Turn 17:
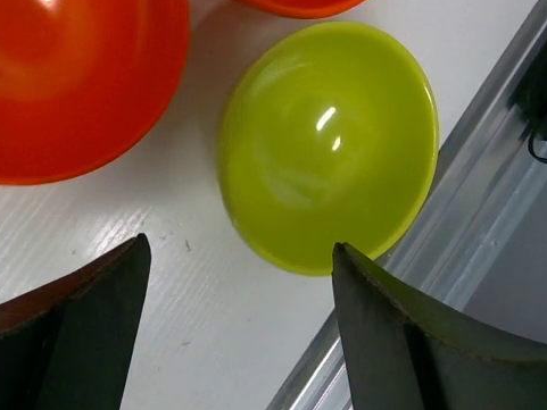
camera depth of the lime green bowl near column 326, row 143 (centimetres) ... 22.9
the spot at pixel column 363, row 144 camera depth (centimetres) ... 23.5
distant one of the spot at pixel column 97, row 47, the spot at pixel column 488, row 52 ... spot at pixel column 488, row 52
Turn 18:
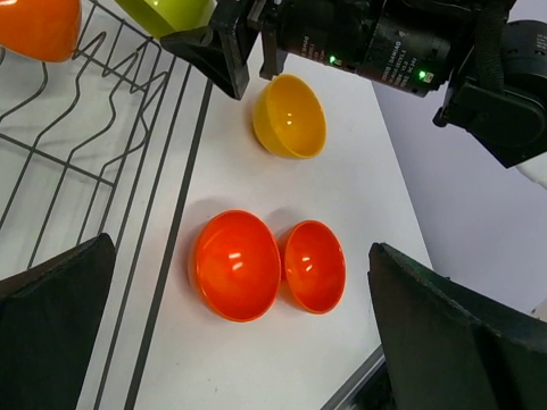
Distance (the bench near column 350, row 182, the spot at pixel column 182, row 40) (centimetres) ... 45.5
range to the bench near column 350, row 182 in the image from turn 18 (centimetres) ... 72.4
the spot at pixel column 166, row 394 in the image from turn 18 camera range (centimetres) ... 42.6
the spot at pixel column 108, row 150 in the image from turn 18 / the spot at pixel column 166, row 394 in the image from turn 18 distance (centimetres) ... 24.3
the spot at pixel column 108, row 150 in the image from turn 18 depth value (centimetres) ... 42.9
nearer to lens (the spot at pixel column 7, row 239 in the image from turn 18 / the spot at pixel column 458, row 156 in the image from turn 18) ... spot at pixel column 7, row 239 in the image from turn 18
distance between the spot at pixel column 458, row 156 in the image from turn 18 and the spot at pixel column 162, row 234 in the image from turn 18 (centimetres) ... 59.2
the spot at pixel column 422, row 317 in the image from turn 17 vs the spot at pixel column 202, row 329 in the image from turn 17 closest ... spot at pixel column 422, row 317 in the image from turn 17
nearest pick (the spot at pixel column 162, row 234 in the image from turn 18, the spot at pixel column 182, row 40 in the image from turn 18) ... spot at pixel column 182, row 40 in the image from turn 18
